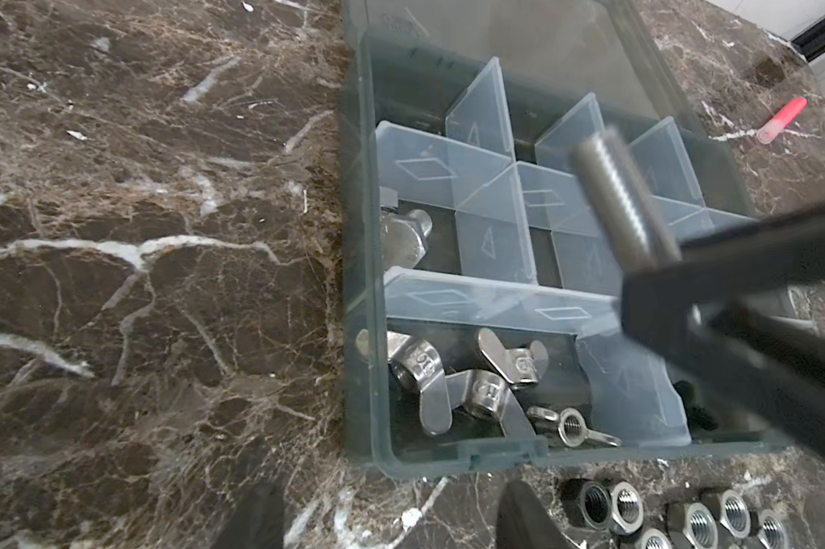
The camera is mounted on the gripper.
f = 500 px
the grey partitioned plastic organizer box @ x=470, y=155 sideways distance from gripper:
42 mm to the right
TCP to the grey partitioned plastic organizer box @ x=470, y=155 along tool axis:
170 mm
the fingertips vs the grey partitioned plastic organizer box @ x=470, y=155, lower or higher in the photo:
lower
